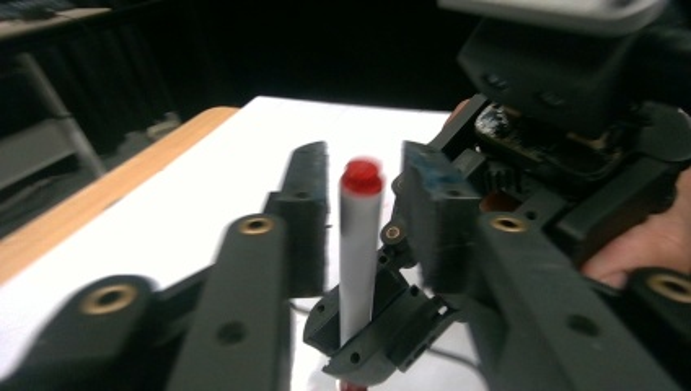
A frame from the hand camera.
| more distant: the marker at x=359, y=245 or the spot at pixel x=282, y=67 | the spot at pixel x=282, y=67 |
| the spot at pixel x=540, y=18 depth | 9.9 centimeters |
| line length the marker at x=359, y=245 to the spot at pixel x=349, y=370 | 3.8 centimeters |
